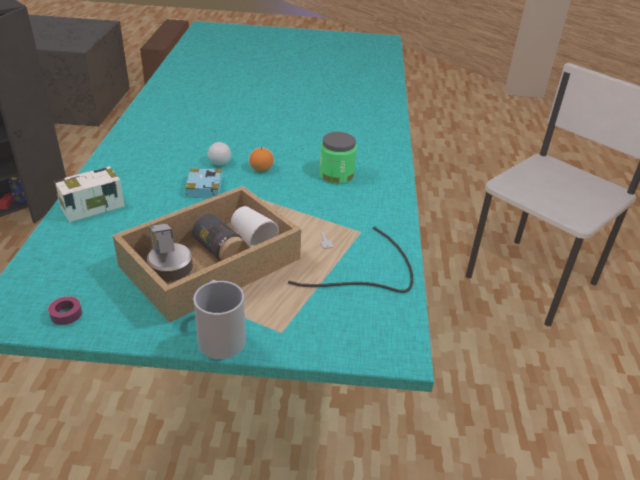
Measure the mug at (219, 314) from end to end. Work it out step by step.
Actual span ≈ 12.8 cm
Edges: (218, 281), (221, 358)
Apparent span = √((221 - 218)² + (358 - 281)²) = 77 px
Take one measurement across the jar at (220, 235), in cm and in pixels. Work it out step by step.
Actual span ≈ 5.9 cm
Edges: (208, 249), (228, 227)
Apparent span = √((228 - 208)² + (249 - 227)²) = 30 px
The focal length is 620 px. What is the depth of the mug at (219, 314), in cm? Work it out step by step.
Distance = focal length × actual span / apparent span = 620 × 12.8 / 77 = 103.1 cm
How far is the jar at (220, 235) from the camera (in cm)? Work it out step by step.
Distance = focal length × actual span / apparent span = 620 × 5.9 / 30 = 121.9 cm
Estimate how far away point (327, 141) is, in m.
1.456
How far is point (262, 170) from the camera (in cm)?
150.9
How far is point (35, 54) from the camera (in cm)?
258.2
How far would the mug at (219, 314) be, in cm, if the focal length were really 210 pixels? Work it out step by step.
Distance = focal length × actual span / apparent span = 210 × 12.8 / 77 = 34.9 cm
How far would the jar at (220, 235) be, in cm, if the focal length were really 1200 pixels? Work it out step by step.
Distance = focal length × actual span / apparent span = 1200 × 5.9 / 30 = 236.0 cm
